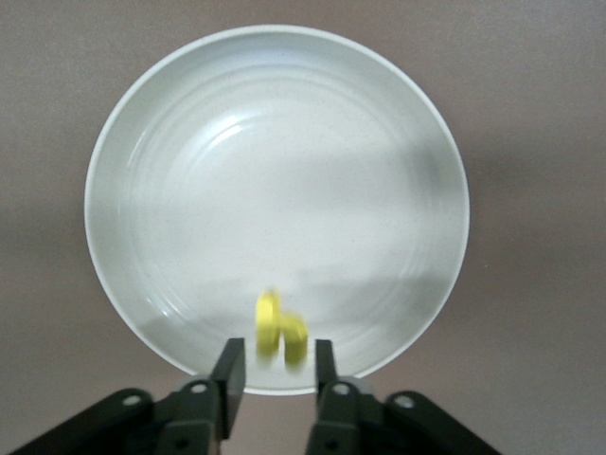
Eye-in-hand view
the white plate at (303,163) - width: 20 centimeters.
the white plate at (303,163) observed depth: 20 centimeters.
